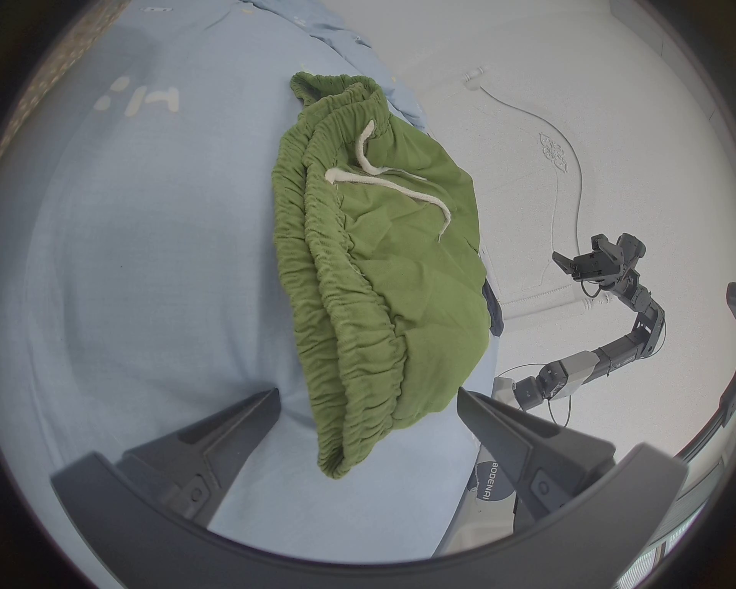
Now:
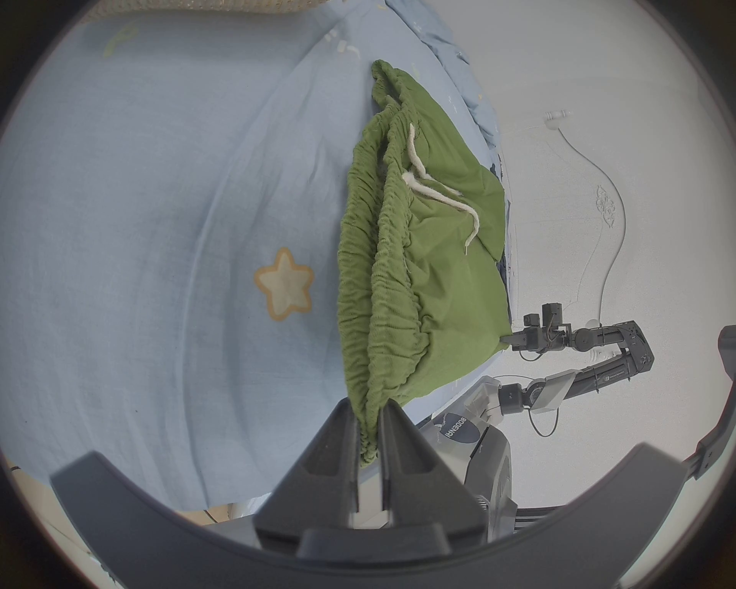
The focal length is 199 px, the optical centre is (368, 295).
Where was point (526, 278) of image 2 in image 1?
[497, 252]
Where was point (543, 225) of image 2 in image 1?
[498, 193]
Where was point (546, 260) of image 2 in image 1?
[512, 228]
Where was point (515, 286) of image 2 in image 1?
[489, 264]
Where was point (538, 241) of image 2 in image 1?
[498, 211]
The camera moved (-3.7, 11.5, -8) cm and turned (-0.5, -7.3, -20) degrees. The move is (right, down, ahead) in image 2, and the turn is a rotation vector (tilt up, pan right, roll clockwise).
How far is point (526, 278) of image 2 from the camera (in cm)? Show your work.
Match in image 1: (497, 252)
Lens distortion: too large to triangulate
Depth by eye ≈ 81.5 cm
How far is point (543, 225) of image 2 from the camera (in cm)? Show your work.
Match in image 1: (498, 193)
Lens distortion: too large to triangulate
Depth by eye ≈ 75.9 cm
